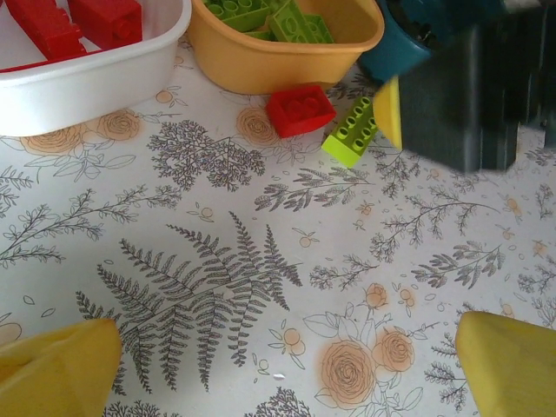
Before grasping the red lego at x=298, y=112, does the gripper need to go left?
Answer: No.
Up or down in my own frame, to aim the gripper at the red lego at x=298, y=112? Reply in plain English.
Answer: For pointing at the red lego at x=298, y=112, the required vertical shift in the gripper's frame is up.
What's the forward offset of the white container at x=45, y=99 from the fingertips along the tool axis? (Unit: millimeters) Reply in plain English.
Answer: In the gripper's forward direction, the gap from the tips to the white container at x=45, y=99 measures 123 mm.
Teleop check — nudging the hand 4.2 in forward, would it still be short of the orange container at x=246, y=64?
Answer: Yes.
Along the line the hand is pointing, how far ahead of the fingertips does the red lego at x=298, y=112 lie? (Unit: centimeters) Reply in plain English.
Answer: The remaining forward travel before the fingers are even with the red lego at x=298, y=112 is 21.0 cm.
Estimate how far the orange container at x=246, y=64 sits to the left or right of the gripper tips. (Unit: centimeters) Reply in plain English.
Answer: Relative to the jaws, the side-to-side position of the orange container at x=246, y=64 is 2.8 cm left.
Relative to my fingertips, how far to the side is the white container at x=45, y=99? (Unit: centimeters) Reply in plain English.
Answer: The lateral move that lines the hand up with the white container at x=45, y=99 is 13.2 cm left.
